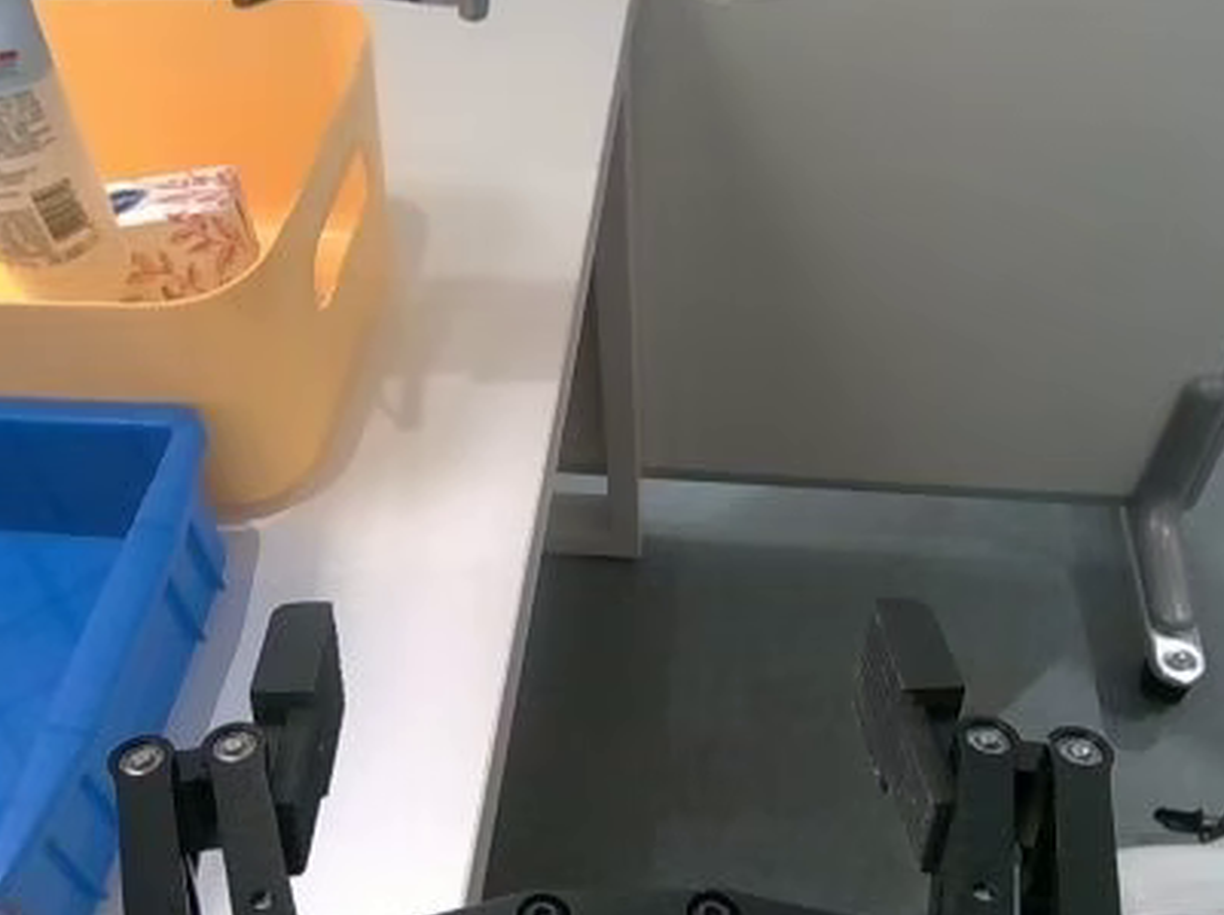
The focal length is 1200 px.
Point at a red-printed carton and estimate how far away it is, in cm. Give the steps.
Location: (184, 230)
Endpoints: (127, 243), (251, 225)
Size in pixels = √((251 - 127)² + (243 - 225)²) = 125 px
Physical size ≈ 4.9 cm
Depth = focal length × physical size / size in pixels = 1200 × 4.9 / 125 = 47.0 cm
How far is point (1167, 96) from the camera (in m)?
0.892
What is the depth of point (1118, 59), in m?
0.872
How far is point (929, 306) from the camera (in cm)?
104.9
